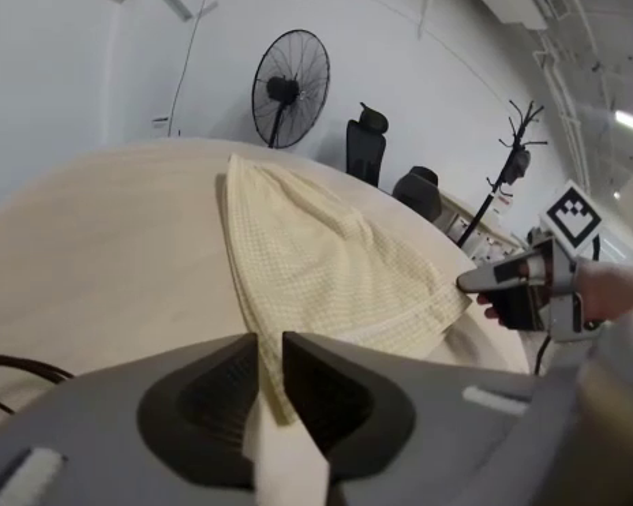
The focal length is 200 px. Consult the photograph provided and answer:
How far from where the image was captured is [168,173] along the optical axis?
287 mm

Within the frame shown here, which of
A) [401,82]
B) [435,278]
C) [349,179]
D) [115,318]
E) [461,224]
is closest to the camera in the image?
[115,318]

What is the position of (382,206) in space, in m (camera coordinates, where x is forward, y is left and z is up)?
(0.581, -0.192, 0.130)

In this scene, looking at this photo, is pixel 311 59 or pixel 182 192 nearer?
pixel 182 192

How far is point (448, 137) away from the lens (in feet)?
6.387

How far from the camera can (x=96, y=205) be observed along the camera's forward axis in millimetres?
163

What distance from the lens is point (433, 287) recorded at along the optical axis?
10.70 inches

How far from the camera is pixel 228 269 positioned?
18.9 cm

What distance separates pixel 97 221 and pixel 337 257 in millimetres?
294

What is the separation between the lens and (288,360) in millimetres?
101

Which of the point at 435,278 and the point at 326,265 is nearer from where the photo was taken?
the point at 326,265

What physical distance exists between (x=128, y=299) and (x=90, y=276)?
1.85 inches

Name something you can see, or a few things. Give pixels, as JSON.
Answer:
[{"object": "coat stand", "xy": [513, 154]}]

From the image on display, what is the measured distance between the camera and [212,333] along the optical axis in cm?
13.6

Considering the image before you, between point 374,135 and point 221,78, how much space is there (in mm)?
1242

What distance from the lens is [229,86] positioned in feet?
3.825

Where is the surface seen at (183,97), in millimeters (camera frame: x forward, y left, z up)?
(1057, 941, 1154)

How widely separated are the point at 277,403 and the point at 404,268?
240 mm
